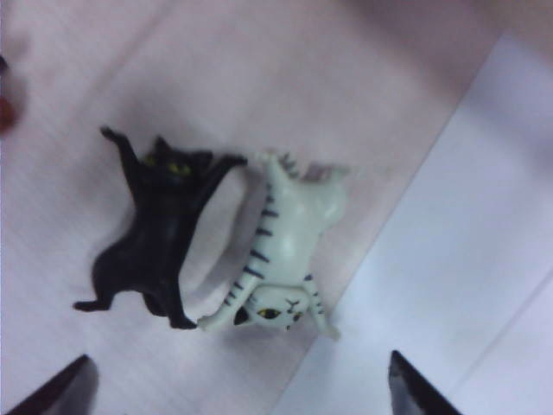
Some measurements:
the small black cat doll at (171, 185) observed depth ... 11.6 centimeters
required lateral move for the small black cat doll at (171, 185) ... left
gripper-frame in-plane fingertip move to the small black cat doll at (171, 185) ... left: 2.4 centimeters, up: 2.6 centimeters
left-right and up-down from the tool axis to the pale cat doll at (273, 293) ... right: 0.6 centimeters, up: 0.1 centimeters
